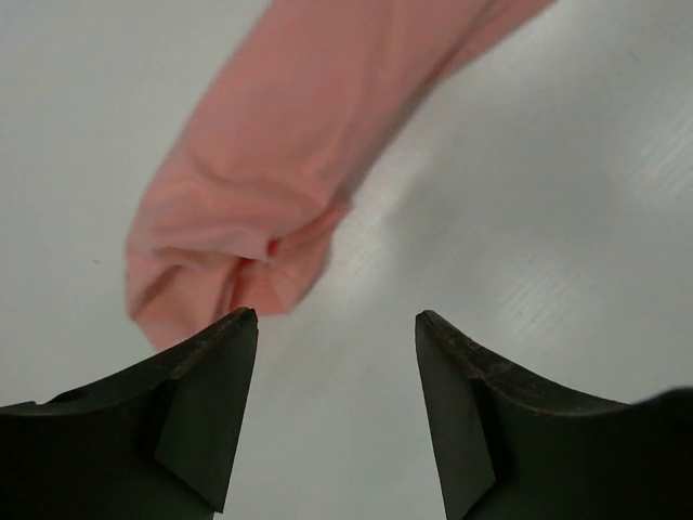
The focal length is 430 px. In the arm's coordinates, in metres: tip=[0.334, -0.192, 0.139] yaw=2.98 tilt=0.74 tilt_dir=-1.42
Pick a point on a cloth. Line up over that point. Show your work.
Cloth: pixel (244, 205)
Spot straight below the gripper: (394, 254)
Gap right in the picture ≈ -0.067 m
Gap up in the picture ≈ 0.034 m
Picture right, in the arm's axes = (cos(yaw), sin(yaw)) = (cos(2.98), sin(2.98)) = (-0.987, 0.161)
Picture up, in the arm's axes = (-sin(yaw), cos(yaw)) = (-0.161, -0.987)
Move = gap right * picture right + gap up * picture up = -0.067 * (-0.987, 0.161) + 0.034 * (-0.161, -0.987) = (0.061, -0.044) m
Goal = tip + move = (0.334, -0.192) + (0.061, -0.044) = (0.395, -0.236) m
Distance to move = sqrt(0.061^2 + (-0.044)^2) = 0.075 m
Lined up already (within 0.02 m)? 0.075 >= 0.02, so no
